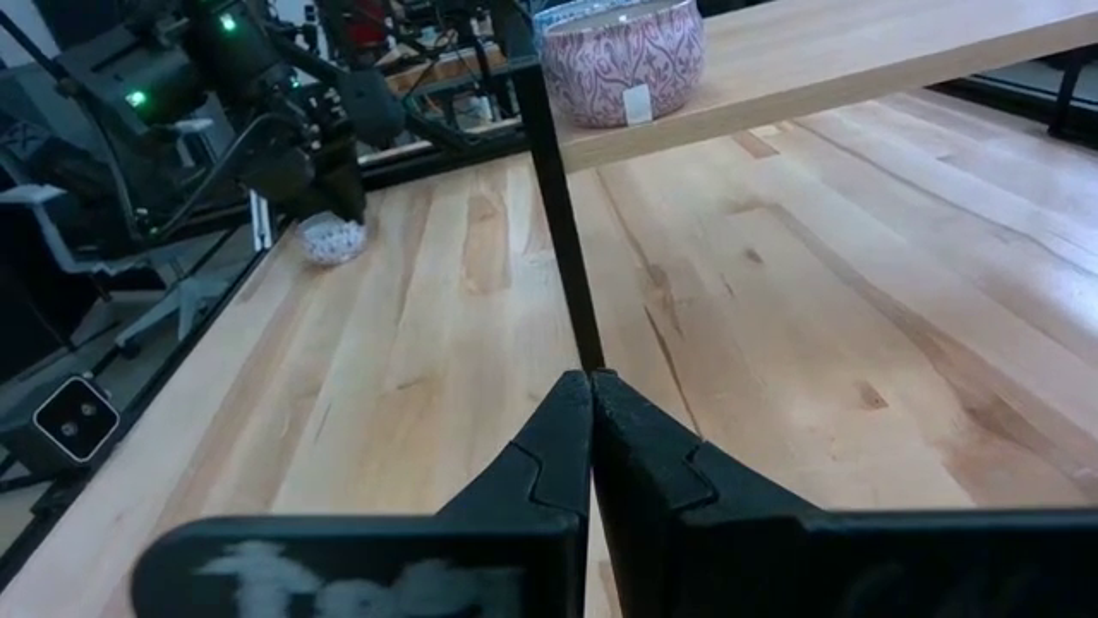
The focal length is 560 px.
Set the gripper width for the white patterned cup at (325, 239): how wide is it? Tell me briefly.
I'd put it at 6.1 centimetres.
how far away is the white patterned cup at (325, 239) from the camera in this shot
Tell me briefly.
54.0 centimetres from the camera.
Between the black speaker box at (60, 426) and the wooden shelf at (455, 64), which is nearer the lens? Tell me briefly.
The black speaker box is in front.
